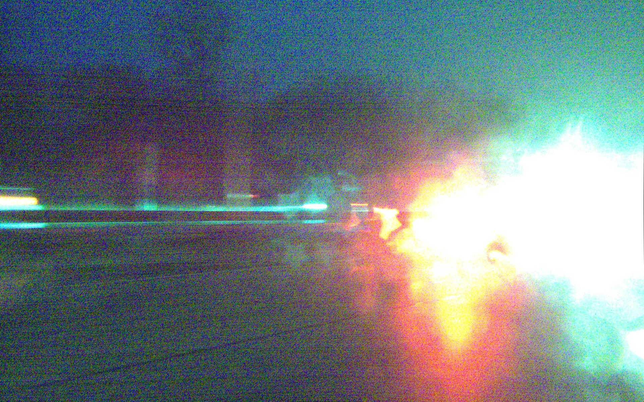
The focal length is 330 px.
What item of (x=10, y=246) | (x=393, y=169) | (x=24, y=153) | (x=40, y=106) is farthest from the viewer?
(x=393, y=169)

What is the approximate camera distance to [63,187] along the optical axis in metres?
19.9

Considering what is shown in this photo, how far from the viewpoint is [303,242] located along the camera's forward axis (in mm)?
9632

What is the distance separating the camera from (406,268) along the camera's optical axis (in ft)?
23.8

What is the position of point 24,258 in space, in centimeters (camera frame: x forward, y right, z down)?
(650, -590, 105)

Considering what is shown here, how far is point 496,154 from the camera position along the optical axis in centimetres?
4006

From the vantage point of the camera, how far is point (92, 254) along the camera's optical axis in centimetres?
701

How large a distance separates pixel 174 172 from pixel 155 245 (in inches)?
805

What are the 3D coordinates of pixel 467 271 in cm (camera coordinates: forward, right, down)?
(742, 322, 147)

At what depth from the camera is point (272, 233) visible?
31.6 feet

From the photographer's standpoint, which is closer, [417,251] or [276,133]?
[417,251]

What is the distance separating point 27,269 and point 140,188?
18720 millimetres

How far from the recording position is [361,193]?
3319 centimetres

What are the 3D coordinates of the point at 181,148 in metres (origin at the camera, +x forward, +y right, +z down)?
(30.03, -12.95, -4.84)

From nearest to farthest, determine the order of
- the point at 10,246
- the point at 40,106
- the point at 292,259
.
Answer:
the point at 10,246 < the point at 292,259 < the point at 40,106

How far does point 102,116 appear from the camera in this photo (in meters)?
27.0

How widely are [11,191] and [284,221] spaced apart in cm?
1189

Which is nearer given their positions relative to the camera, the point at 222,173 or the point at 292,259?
the point at 292,259

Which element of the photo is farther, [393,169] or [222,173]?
[393,169]

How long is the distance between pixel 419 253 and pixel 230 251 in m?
4.60

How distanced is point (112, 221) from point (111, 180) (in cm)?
1802

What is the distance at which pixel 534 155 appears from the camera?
37673 mm

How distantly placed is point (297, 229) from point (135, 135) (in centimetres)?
3097
